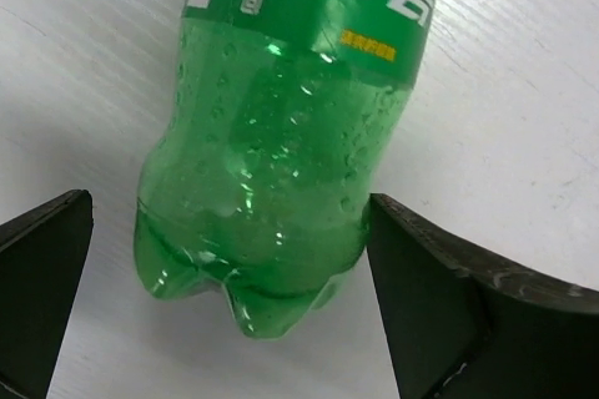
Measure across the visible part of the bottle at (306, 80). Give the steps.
True size ≈ 5.9 cm
Edge pixels: (179, 51), (404, 103)
Apparent size = √((404 - 179)² + (103 - 51)²) = 231 px
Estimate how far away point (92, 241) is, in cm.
18.5
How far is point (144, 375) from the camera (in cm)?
20.8
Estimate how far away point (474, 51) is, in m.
0.154
